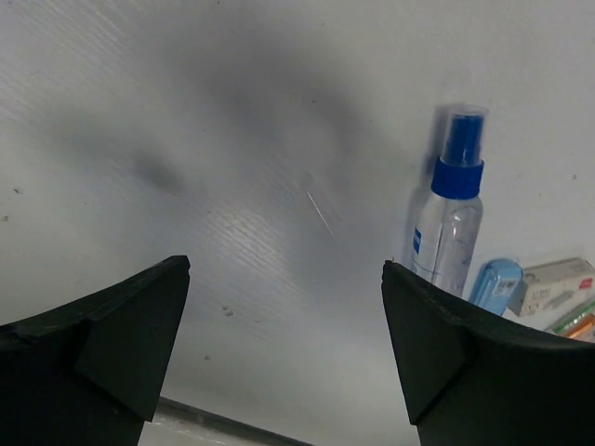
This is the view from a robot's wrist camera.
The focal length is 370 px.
Q1. If you measured straight from pixel (37, 329) to pixel (557, 73) with a ruler, what would you get?
A1. about 0.233 m

Q2. From the camera's viewpoint, is pixel (37, 329) closer in than pixel (85, 107)? Reply YES or NO.
A2. YES

Q3. What's the range from the camera to pixel (123, 366)?
A3. about 0.096 m

Q4. Need the farther of pixel (149, 123) and pixel (557, 73) from the camera.
A4. pixel (557, 73)

Q5. Who's farther from the camera here, pixel (258, 202) or pixel (182, 70)?
A5. pixel (258, 202)

Q6. How long would a straight line from pixel (149, 123) to pixel (123, 366) be?
A6. about 0.098 m

Q7. Determine the distance from pixel (85, 107) to pixel (258, 202).
A7. about 0.082 m

